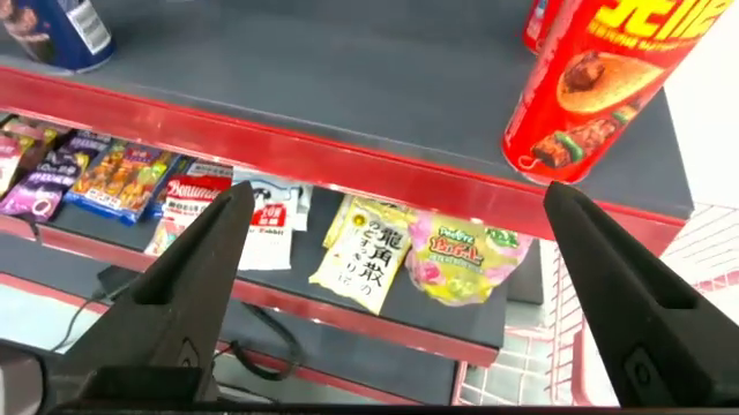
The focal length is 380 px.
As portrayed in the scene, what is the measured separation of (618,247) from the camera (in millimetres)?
93

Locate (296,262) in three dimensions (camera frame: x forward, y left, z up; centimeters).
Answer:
(67.0, 12.1, -9.4)

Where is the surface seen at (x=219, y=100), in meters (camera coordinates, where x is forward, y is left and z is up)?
(0.297, 0.114, 0.086)

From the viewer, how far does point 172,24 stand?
362 millimetres

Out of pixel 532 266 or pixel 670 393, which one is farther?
pixel 532 266

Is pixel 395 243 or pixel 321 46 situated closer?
pixel 321 46

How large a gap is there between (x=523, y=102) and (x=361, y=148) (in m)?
0.113

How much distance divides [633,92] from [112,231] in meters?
0.789

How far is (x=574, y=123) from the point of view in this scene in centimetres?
21.4

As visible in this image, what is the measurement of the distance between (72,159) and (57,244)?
0.176 metres

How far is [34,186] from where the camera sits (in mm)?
731

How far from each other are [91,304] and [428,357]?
0.910 m

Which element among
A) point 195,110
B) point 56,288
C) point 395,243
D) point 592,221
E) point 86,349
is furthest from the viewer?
point 56,288

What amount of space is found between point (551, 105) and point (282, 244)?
0.527m

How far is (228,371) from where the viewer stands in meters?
0.985

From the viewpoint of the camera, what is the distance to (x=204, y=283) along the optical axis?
0.290ft

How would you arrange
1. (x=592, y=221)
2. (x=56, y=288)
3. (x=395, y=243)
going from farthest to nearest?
(x=56, y=288), (x=395, y=243), (x=592, y=221)

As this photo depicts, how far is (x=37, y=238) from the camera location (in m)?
0.730

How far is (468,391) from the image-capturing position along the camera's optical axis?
92.4cm

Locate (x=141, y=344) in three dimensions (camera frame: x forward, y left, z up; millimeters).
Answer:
(68, 40, -24)

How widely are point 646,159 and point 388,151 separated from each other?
0.612ft

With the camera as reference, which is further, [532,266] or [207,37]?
[532,266]

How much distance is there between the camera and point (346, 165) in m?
0.285
